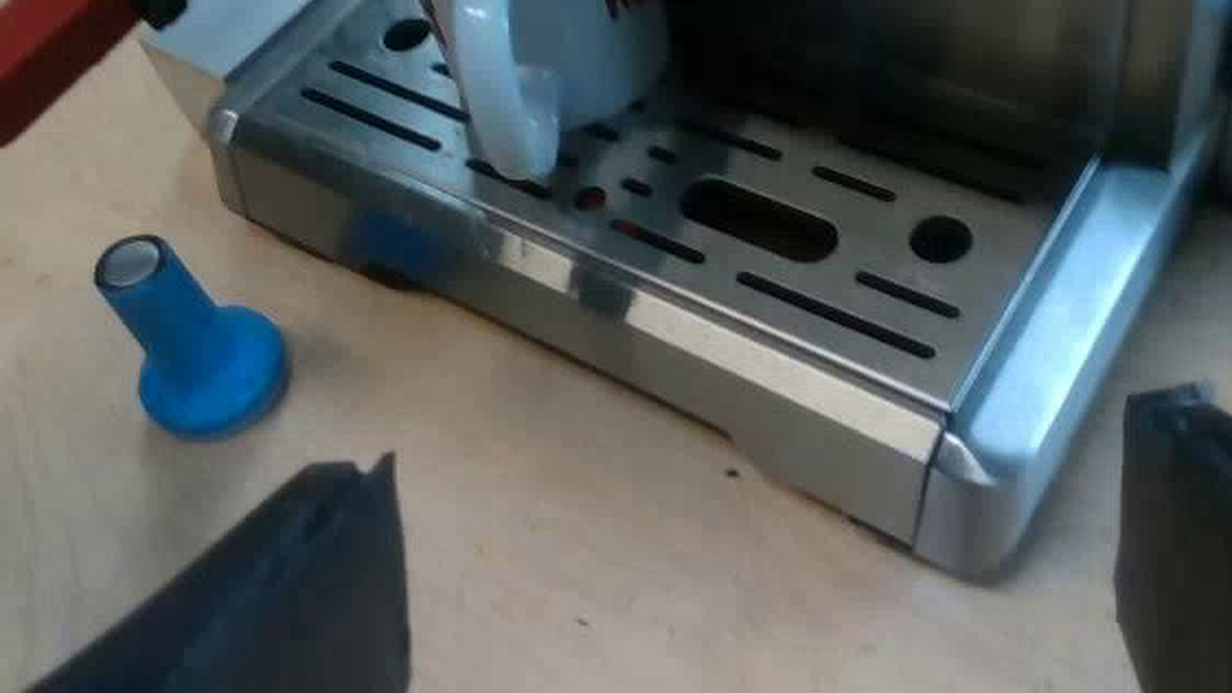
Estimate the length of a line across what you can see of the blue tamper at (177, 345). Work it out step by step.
True size: about 7.4 cm
Edge pixels: (94, 283), (266, 411)
Apparent size = sqrt((266 - 94)^2 + (411 - 283)^2) = 214 px
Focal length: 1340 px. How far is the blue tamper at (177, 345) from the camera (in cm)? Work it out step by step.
Depth = focal length * true size / apparent size = 1340 * 7.4 / 214 = 46.3 cm
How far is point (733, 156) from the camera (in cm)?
44.0
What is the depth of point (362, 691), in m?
0.106
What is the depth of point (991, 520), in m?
0.369
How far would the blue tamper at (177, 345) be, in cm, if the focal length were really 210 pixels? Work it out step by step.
Depth = focal length * true size / apparent size = 210 * 7.4 / 214 = 7.3 cm
